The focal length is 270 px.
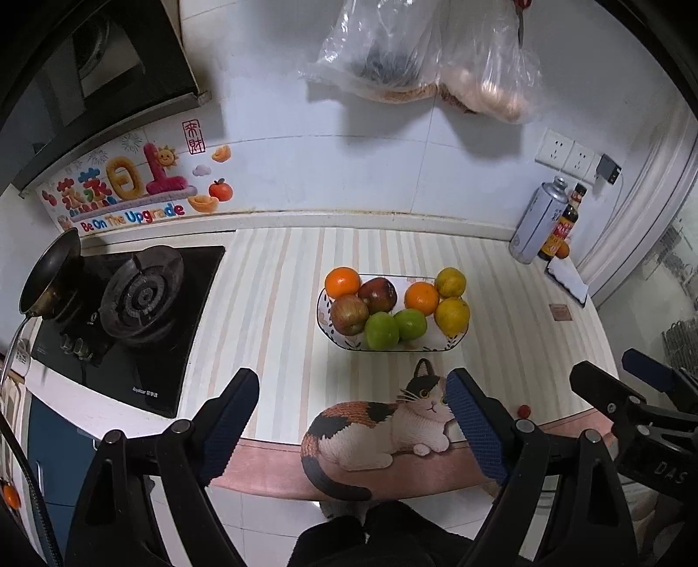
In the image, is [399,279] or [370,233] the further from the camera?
[370,233]

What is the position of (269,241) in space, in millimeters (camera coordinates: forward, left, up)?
(592, 189, 128)

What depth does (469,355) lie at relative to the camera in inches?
17.68

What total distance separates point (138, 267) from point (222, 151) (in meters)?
0.342

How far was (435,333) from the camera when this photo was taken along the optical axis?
46.3 centimetres

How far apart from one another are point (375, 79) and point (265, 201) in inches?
15.23

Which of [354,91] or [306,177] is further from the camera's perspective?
[306,177]

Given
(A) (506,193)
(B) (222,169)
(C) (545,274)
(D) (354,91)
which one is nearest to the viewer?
(D) (354,91)

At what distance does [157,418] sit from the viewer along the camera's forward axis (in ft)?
1.142

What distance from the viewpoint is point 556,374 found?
1.380ft

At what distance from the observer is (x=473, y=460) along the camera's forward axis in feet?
1.118

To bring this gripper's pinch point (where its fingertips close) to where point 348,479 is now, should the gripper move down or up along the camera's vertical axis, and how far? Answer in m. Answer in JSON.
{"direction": "down", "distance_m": 0.234}

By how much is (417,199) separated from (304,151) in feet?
0.893

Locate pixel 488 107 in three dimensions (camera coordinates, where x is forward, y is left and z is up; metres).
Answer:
(0.288, -0.208, 0.284)

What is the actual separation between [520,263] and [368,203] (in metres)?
0.421

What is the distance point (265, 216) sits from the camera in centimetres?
58.9

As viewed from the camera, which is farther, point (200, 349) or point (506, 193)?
point (506, 193)

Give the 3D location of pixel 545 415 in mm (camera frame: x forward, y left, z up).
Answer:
(375, -373, -227)

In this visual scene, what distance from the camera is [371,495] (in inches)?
12.34

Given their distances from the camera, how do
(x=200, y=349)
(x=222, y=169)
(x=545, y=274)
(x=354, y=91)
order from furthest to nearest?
(x=545, y=274), (x=222, y=169), (x=200, y=349), (x=354, y=91)

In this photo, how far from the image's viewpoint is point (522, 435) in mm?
64

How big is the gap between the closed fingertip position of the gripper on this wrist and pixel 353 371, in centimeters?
31.2

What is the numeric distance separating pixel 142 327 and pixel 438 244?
666 mm

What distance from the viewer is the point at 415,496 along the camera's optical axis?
0.314m

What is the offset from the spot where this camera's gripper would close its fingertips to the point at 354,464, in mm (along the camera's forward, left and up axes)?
(212, -6, -214)

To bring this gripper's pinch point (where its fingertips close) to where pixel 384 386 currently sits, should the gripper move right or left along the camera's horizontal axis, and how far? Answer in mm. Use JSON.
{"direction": "right", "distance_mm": 56}

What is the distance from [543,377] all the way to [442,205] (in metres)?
0.445
